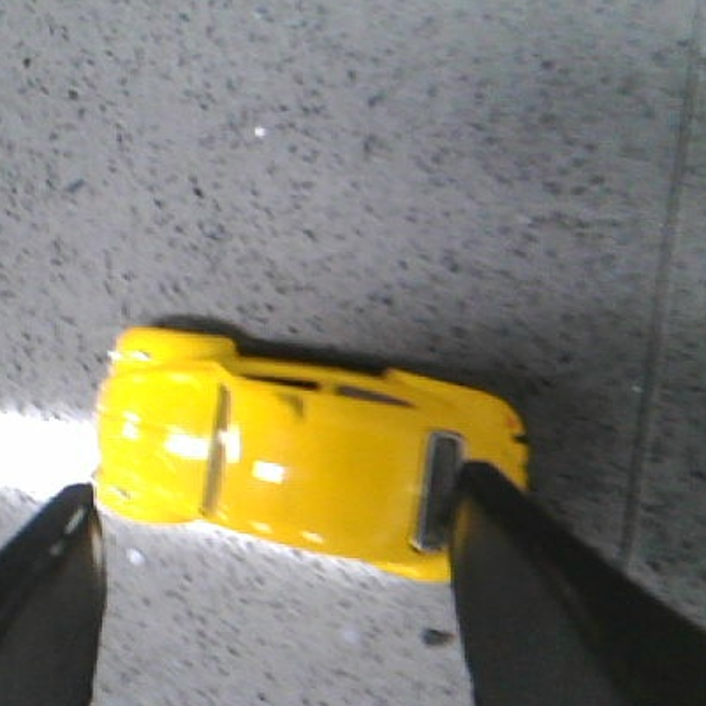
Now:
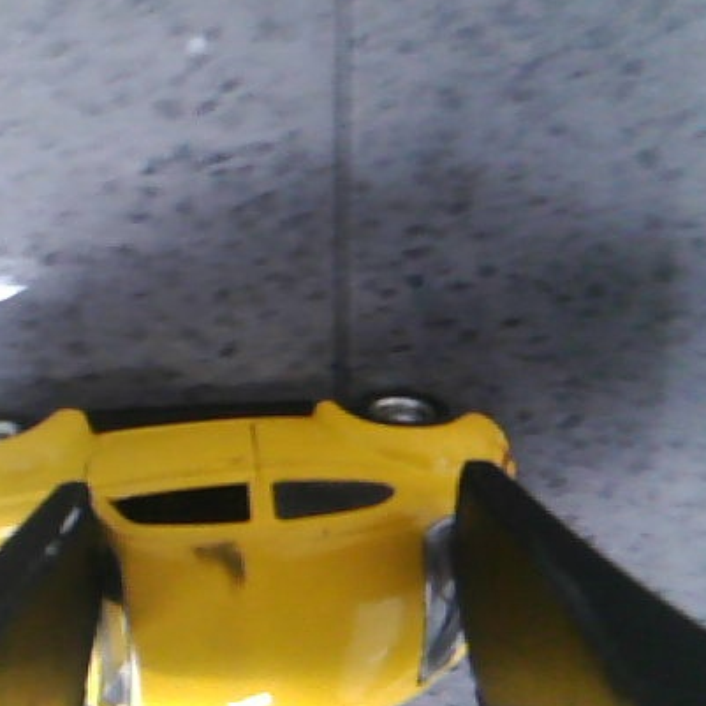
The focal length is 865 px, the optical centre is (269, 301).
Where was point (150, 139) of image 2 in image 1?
[543, 204]
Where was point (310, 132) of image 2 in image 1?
[654, 220]
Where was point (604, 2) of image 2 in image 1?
out of view
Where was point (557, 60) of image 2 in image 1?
out of view
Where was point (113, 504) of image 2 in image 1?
moved
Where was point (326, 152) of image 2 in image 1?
[663, 235]
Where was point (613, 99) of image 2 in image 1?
out of view
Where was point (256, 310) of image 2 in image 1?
[590, 333]
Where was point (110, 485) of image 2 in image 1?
moved
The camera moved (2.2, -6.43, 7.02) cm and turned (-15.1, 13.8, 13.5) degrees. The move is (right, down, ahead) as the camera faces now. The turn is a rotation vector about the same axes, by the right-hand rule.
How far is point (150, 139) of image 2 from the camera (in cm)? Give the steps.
In image 1: (543, 204)
Lens distortion: small
With the camera's turn undone = (543, 204) rotated by (15.1, -13.8, -13.5) degrees = (280, -69)
Shift in y = -69 - 139 = -208 px
Pixels from centre = -69 - 301 = -370 px
Depth = (focal length × move down - pixels from centre × move ahead) / shift = (865 × (-6.43) - (-370) × 7.02) / (-208) = (-5561.95 - (-2597.4)) / (-208) = -2964.55 / (-208) = 14.3 cm
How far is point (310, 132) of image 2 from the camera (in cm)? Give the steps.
In image 1: (654, 220)
Lens distortion: small
With the camera's turn undone = (654, 220) rotated by (15.1, -13.8, -13.5) degrees = (388, -72)
Shift in y = -72 - 132 = -204 px
Pixels from centre = -72 - 301 = -373 px
Depth = (focal length × move down - pixels from centre × move ahead) / shift = (865 × (-6.43) - (-373) × 7.02) / (-204) = (-5561.95 - (-2618.46)) / (-204) = -2943.49 / (-204) = 14.4 cm
